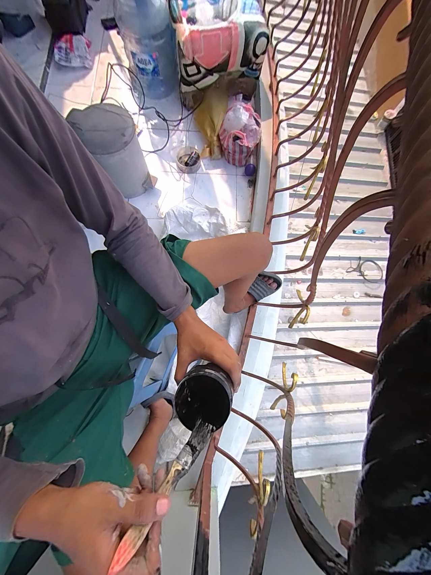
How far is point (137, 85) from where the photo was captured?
123.7 cm

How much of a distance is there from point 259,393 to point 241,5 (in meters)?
1.96

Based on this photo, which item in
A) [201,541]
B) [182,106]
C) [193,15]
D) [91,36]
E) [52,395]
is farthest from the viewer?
[91,36]

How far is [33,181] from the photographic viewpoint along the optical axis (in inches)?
8.26

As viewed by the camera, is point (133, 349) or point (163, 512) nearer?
point (163, 512)

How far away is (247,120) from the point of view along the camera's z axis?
105.9cm

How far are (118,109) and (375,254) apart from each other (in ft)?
8.61

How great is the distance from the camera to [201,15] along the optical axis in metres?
1.01

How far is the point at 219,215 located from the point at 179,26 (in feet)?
2.95

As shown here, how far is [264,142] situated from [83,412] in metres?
1.34

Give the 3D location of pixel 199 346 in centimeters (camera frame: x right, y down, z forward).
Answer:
(-2.8, 10.5, 36.8)

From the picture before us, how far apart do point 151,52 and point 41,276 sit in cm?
148.9

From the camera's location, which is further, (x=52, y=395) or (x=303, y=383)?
(x=303, y=383)

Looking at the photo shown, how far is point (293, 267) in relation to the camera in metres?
2.14

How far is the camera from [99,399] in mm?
414

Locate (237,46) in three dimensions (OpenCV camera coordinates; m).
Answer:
(0.112, -1.205, 1.035)

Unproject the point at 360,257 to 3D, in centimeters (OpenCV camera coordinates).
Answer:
(161.6, -33.4, 231.0)

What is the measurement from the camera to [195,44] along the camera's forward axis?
3.265ft

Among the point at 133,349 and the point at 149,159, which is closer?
the point at 133,349

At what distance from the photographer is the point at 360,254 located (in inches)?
91.12

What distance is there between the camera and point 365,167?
15.24 inches

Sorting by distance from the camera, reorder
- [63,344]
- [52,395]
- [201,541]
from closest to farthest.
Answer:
1. [63,344]
2. [52,395]
3. [201,541]

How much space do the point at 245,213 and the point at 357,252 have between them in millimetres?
1794
